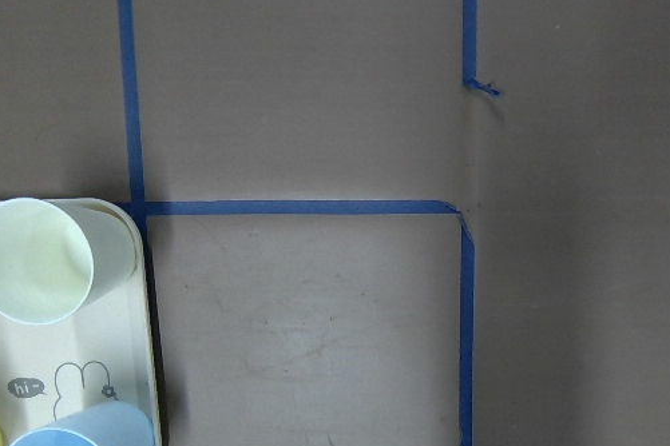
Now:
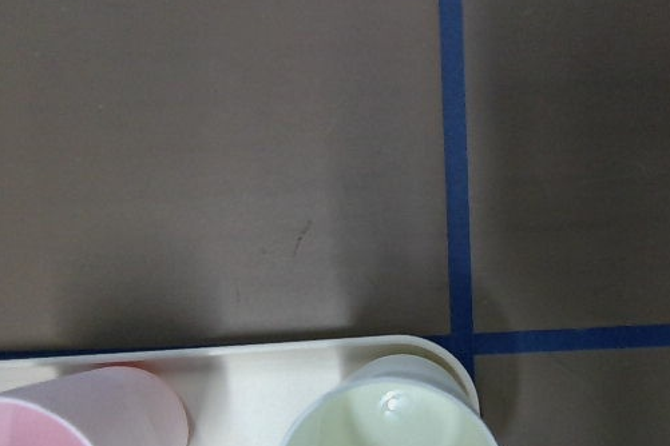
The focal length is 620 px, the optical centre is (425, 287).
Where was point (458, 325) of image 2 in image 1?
[135, 196]
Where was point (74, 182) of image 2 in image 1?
out of view
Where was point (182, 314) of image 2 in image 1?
out of view
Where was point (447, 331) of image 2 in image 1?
[129, 200]
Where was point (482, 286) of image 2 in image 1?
[148, 172]
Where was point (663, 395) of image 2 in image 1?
[260, 245]
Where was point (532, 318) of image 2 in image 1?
[179, 193]
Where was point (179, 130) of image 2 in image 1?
out of view
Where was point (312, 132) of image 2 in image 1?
[43, 72]
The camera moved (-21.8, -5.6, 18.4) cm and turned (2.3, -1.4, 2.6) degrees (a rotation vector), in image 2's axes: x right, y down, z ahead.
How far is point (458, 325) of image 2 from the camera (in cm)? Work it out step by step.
Match in image 1: (135, 196)
Lens distortion: small
Without the rotation = (135, 196) rotated by (-2.3, 1.4, -2.6) degrees = (151, 235)
Shift in x = 151 - 458 = -307 px
Pixels from centre = 151 - 425 = -274 px
Depth = (focal length * move right - pixels from centre * move ahead) / shift = (620 * (-21.8) - (-274) * 18.4) / (-307) = (-13516 - (-5041.6)) / (-307) = -8474.4 / (-307) = 27.6 cm
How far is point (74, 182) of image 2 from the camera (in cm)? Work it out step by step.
Match in image 1: out of view, so can't triangulate
Depth by eye ~ 27.3 cm
